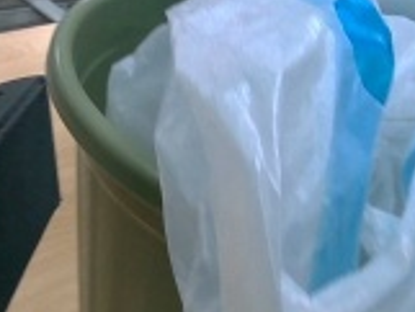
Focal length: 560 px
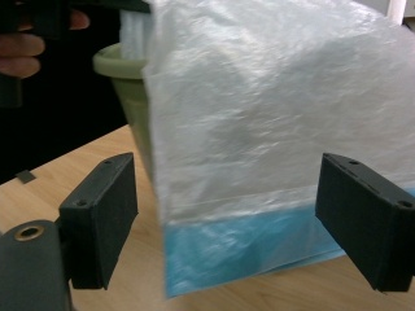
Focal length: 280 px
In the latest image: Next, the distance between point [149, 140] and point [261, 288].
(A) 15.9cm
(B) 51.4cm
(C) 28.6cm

(A) 15.9cm

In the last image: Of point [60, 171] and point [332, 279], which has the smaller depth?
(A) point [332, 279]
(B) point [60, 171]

(A) point [332, 279]

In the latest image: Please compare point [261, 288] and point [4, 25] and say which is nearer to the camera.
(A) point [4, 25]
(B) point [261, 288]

(A) point [4, 25]

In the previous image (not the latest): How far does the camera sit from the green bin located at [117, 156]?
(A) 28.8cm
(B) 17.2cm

(B) 17.2cm

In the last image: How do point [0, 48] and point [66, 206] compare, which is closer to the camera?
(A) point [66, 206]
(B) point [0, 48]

(A) point [66, 206]

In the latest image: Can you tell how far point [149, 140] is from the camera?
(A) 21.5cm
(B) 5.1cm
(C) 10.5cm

(A) 21.5cm

